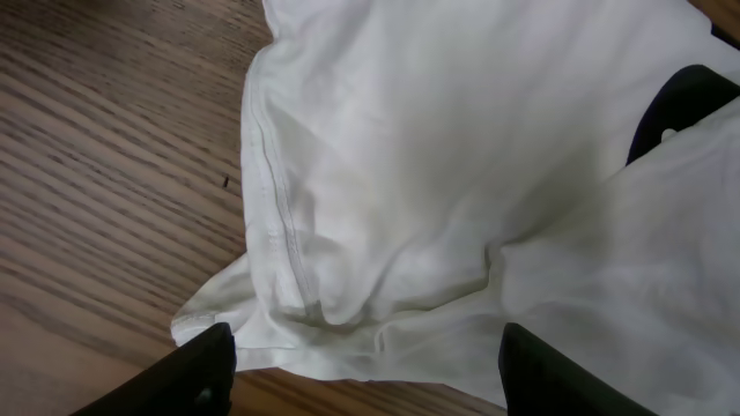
lateral gap from the jaws to the white cloth at [443, 113]:
2.8 cm right.
jaw tips to the white cloth at [443, 113] forward along the gripper's axis:
7.4 cm.
vertical error from the gripper axis to the white cloth at [443, 113], wrist view:
4.2 cm up.
